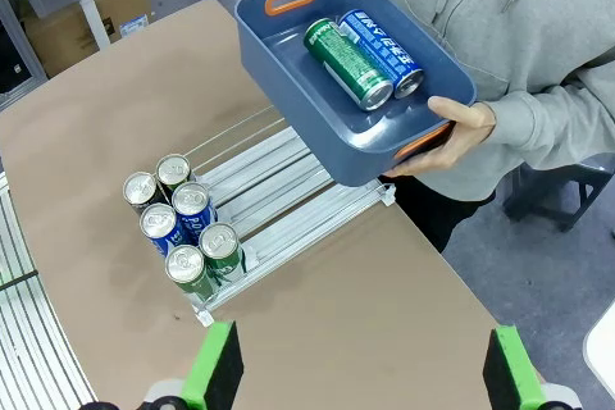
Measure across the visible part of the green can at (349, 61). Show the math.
Actual size ≈ 4.7 cm
Opposite edges: (334, 77), (360, 51)
Size in pixels = sqrt((360 - 334)^2 + (77 - 51)^2) = 37 px
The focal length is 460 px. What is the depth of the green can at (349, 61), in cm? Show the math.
Depth = focal length * actual size / size in pixels = 460 * 4.7 / 37 = 58.4 cm
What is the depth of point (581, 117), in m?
0.554
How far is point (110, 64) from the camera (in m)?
0.868
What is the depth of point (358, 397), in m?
0.645
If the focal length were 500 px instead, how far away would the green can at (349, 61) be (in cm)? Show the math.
Depth = focal length * actual size / size in pixels = 500 * 4.7 / 37 = 63.5 cm
